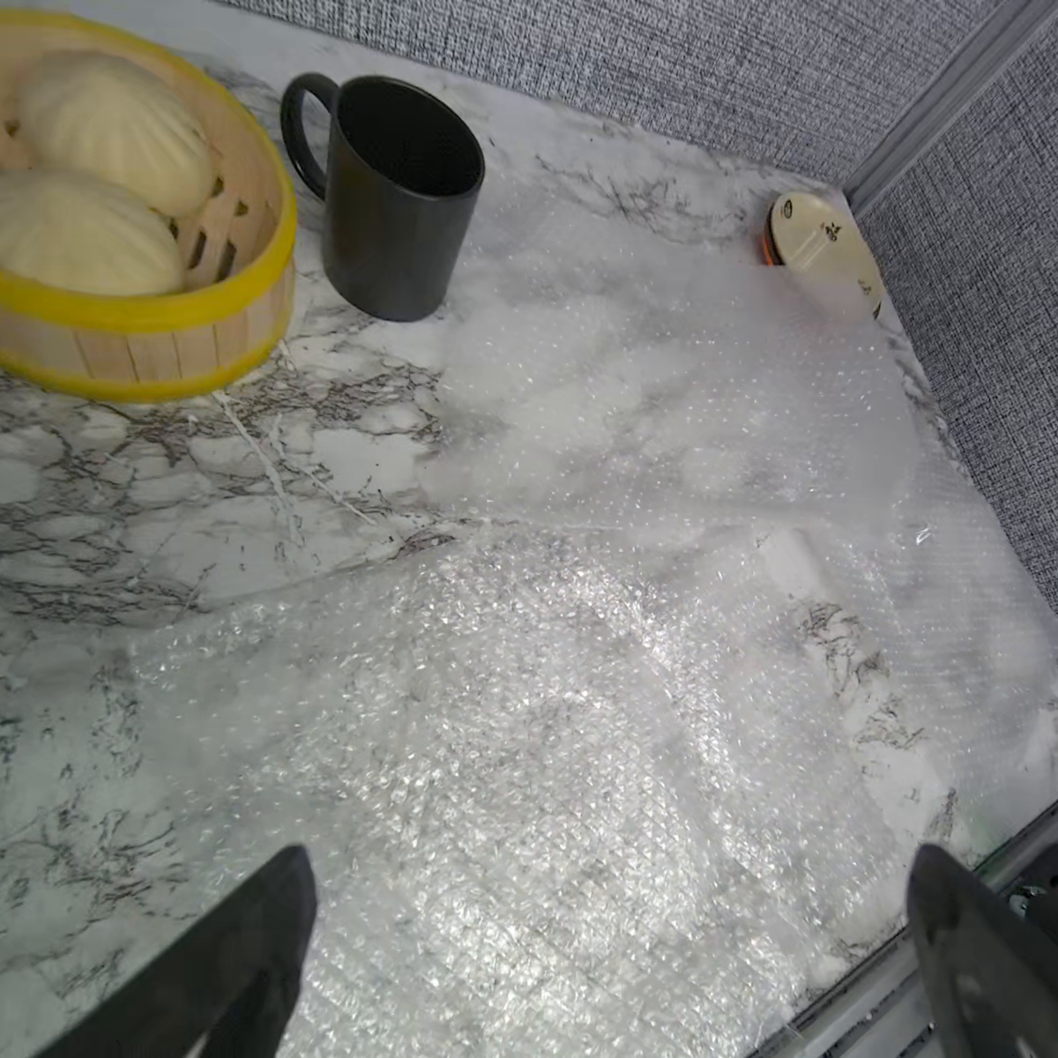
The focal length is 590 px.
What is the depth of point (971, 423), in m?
0.73
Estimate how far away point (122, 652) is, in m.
0.27
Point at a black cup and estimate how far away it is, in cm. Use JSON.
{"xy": [387, 126], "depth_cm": 35.1}
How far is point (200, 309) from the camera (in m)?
0.28
